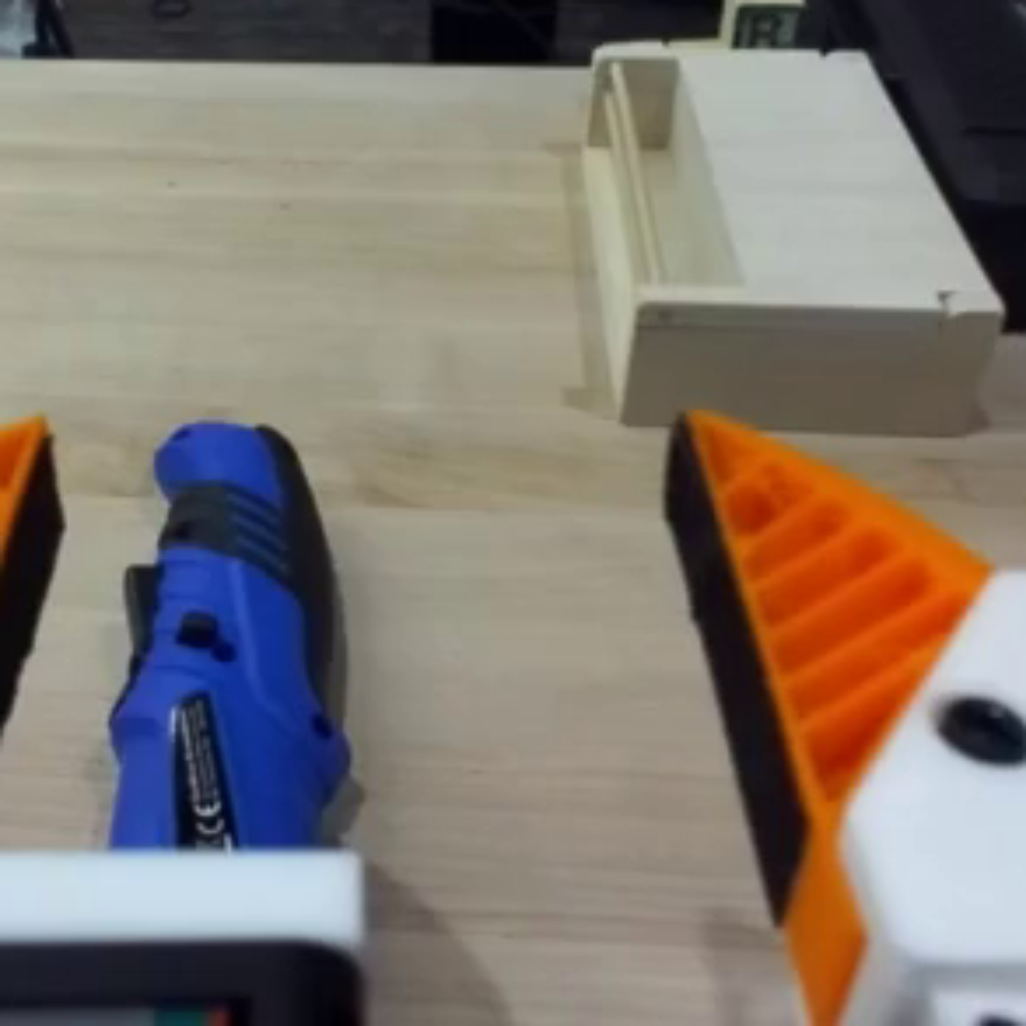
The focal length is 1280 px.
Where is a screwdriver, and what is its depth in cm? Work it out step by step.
Location: (222, 684)
Edge pixels: (131, 635), (337, 635)
Size in pixels = 337 - 131 = 206 px
Real size ≈ 5.3 cm
Depth = focal length · real size / size in pixels = 1280 · 5.3 / 206 = 32.9 cm
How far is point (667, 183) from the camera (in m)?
0.524
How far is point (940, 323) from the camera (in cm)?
39.6
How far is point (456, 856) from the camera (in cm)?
31.0
